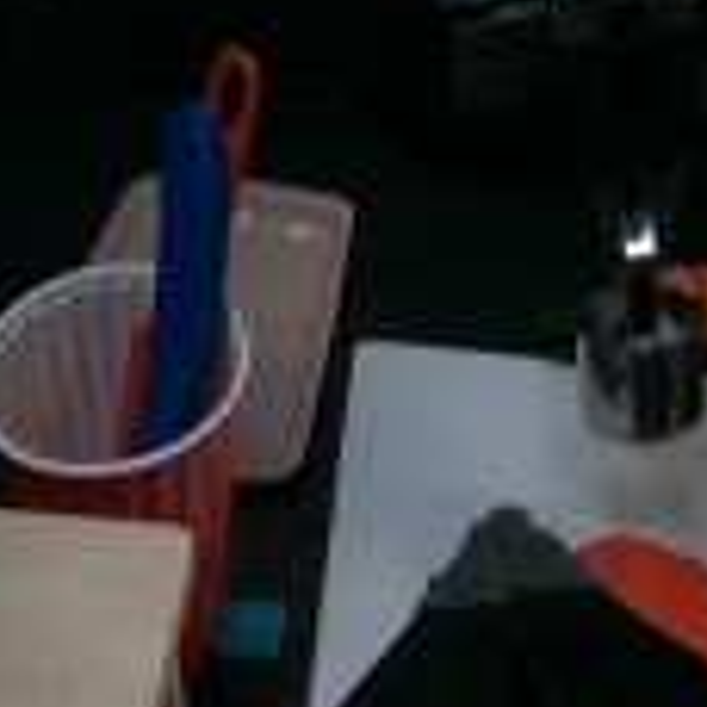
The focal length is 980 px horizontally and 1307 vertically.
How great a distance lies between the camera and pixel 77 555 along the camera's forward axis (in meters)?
0.316

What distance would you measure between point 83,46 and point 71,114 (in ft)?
0.261

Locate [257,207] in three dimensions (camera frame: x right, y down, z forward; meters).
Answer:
(-0.061, -0.071, 0.651)

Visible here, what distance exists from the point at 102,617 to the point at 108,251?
0.334 meters

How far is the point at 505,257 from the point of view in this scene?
2.053 ft

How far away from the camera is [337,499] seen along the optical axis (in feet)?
1.601

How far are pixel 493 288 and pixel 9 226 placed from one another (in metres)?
0.303

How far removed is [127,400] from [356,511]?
4.85 inches

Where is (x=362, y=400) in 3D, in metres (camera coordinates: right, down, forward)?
(0.006, 0.019, 0.534)

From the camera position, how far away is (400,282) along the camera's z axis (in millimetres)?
606

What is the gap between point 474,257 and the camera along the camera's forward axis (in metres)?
0.625

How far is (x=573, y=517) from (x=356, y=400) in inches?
5.06

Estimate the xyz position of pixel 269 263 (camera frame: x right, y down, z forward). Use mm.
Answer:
(-50, -41, 616)

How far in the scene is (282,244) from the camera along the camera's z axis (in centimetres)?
62.9

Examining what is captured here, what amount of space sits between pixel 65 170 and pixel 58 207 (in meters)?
0.037

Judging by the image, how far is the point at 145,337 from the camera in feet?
1.354

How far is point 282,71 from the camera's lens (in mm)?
777

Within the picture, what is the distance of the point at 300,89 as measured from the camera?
0.758 m
